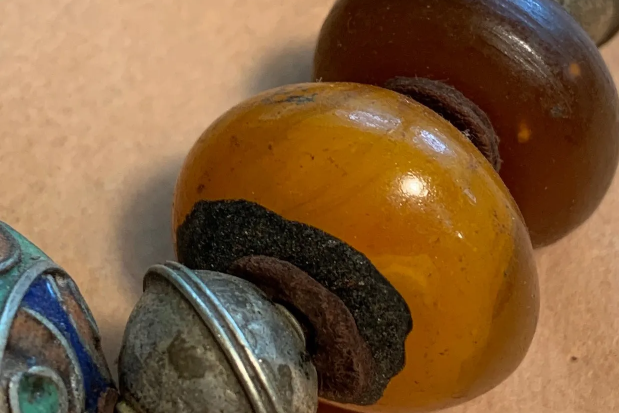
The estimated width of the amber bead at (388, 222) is 4 centimeters.
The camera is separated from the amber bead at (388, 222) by 13 centimeters.
